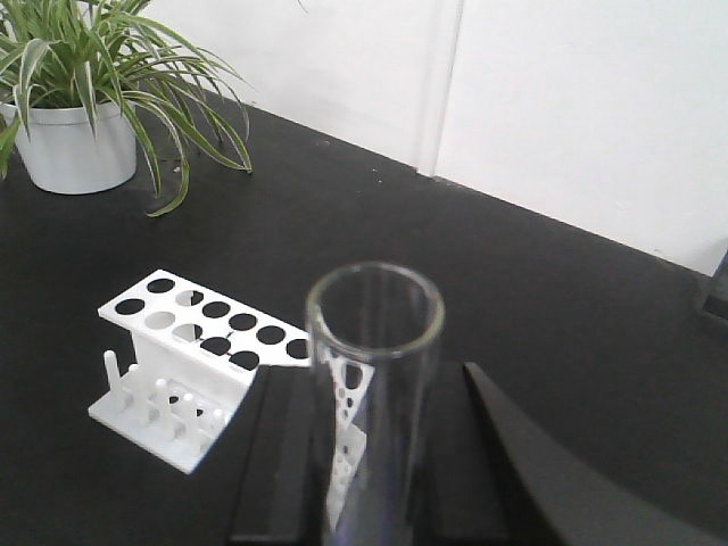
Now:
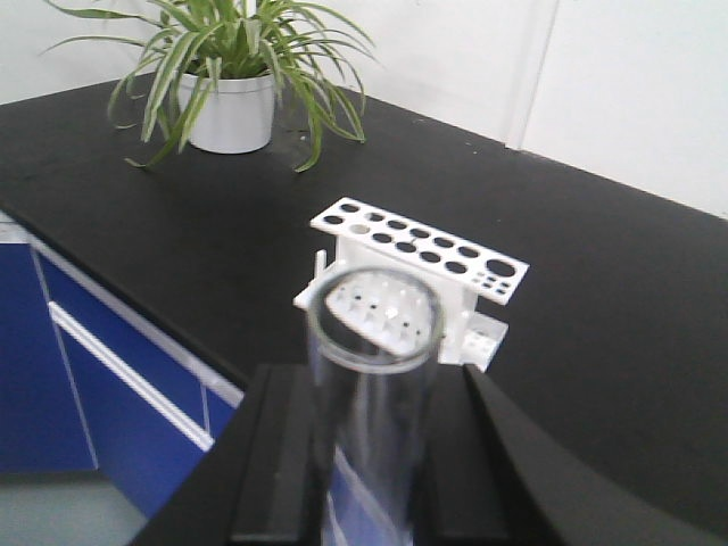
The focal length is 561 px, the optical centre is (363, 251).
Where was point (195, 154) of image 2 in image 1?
[32, 196]
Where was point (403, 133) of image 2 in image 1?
[300, 159]
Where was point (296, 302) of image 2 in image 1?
[91, 413]
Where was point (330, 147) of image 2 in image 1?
[207, 180]
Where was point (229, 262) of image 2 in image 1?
[22, 352]
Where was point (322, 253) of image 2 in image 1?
[111, 355]
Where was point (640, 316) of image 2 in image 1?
[541, 403]
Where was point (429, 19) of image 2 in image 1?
[326, 28]
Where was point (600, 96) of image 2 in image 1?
[514, 116]
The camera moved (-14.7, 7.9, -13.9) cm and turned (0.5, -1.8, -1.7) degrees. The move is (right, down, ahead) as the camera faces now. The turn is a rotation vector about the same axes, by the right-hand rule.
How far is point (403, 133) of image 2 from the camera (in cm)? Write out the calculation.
Match in image 1: (300, 159)
Lens distortion: small
Corrected for the turn = (300, 159) rotated by (-0.5, 1.8, 1.7) degrees = (321, 163)
Disparity in x = 321 − 403 = -82 px
Pixels from centre = 321 − 363 = -42 px
Depth = (focal length × move right − pixels from centre × move ahead) ÷ disparity = (561 × (-14.7) − (-42) × (-13.9)) ÷ (-82) = (-8246.7 − 583.8) ÷ (-82) = -8830.5 ÷ (-82) = 107.7 cm
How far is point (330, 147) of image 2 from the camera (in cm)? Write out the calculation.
Match in image 1: (207, 180)
Lens distortion: small
Corrected for the turn = (207, 180) rotated by (-0.5, 1.8, 1.7) degrees = (228, 181)
Disparity in x = 228 − 330 = -102 px
Pixels from centre = 228 − 363 = -135 px
Depth = (focal length × move right − pixels from centre × move ahead) ÷ disparity = (561 × (-14.7) − (-135) × (-13.9)) ÷ (-102) = (-8246.7 − 1876.5) ÷ (-102) = -10123.2 ÷ (-102) = 99.2 cm
